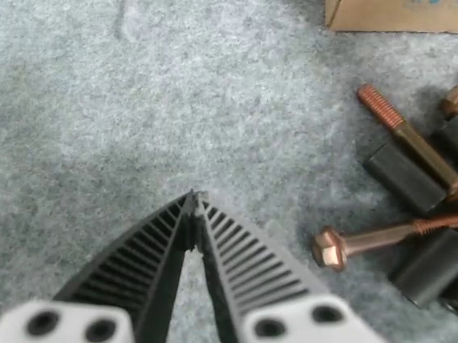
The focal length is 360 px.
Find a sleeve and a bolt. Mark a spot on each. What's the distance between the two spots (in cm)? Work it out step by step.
Sleeve: pixel (403, 179), depth ≈ 16.7 cm
Bolt: pixel (368, 241), depth ≈ 16.2 cm
Difference in the image plane ≈ 3.3 cm
Depth difference = 16.7 − 16.2 = 0.5 cm
Distance = √(difference in the image plane² + depth difference²) = √(3.3² + 0.5²) = 3.3 cm
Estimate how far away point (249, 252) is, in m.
0.097
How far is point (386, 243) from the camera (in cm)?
16.1
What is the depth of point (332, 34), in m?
0.212
